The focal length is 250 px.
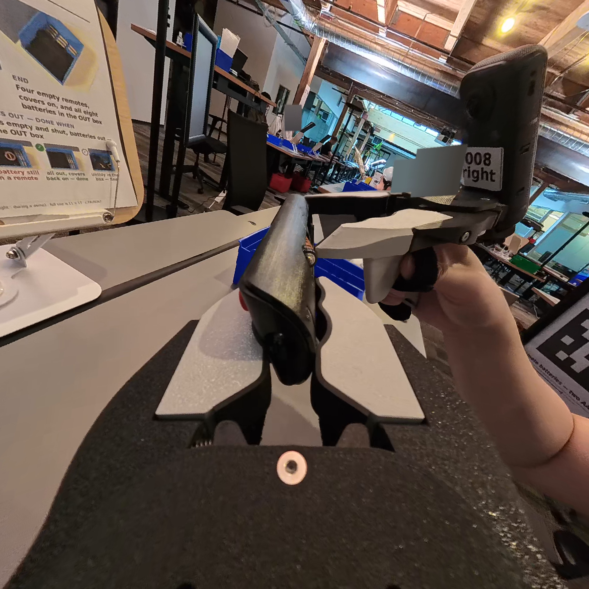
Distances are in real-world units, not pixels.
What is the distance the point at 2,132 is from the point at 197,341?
0.308m

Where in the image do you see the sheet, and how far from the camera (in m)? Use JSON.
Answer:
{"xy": [57, 105], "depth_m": 0.250}

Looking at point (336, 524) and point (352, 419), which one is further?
point (352, 419)

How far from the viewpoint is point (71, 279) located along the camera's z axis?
37.5 centimetres

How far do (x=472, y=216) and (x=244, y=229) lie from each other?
724 mm

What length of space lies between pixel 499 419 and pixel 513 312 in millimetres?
5156

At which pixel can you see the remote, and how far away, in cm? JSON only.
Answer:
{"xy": [280, 286], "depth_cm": 7.8}

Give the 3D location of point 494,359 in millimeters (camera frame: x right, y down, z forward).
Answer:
(189, 61, 233)

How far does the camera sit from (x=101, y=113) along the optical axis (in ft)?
0.945

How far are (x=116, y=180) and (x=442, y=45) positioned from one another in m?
6.532

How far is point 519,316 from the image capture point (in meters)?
4.009

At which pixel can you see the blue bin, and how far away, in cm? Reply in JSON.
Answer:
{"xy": [337, 271], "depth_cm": 65.8}

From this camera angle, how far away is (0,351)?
10.54 inches

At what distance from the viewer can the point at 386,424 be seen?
0.203ft

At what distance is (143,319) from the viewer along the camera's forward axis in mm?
375

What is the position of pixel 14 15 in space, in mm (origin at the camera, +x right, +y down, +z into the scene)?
(-240, -240, 212)

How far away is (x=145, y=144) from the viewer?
12.108ft

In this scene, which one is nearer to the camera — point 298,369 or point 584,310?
point 298,369

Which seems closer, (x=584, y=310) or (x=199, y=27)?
(x=584, y=310)

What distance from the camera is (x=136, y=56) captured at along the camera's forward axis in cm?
387.4
